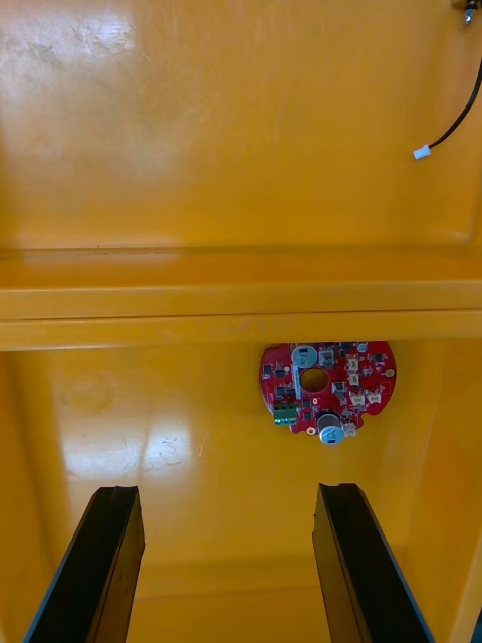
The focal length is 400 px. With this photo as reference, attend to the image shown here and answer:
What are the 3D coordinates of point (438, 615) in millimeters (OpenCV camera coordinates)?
(158, 233, 299)

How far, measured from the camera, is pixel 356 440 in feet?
0.974

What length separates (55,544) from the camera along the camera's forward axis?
31.0 centimetres

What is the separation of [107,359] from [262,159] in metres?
0.158

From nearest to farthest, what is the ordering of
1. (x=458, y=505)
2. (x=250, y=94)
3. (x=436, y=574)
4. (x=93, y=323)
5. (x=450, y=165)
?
(x=93, y=323), (x=250, y=94), (x=450, y=165), (x=458, y=505), (x=436, y=574)

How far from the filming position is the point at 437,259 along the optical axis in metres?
0.226

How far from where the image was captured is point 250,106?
8.44 inches

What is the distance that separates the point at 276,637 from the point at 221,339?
0.293 metres

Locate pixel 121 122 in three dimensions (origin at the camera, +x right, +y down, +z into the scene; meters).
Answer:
(-0.060, -0.103, 0.212)

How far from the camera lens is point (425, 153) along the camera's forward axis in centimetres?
22.2

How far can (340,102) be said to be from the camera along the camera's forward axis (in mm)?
217

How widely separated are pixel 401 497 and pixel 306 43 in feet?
1.084

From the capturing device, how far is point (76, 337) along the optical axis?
18.6 centimetres

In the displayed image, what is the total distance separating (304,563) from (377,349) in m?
0.210

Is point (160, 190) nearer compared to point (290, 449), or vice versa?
point (160, 190)

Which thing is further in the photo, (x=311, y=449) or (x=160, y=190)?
(x=311, y=449)

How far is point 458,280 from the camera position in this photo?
0.627 feet

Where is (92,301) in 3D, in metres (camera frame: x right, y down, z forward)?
(-0.064, -0.005, 0.182)

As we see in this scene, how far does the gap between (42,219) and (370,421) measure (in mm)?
259

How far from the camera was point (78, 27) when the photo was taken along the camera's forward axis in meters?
0.196

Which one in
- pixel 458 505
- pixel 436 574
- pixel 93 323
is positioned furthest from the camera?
pixel 436 574

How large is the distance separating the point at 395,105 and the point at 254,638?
40.7 cm

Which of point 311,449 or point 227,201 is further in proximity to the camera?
point 311,449
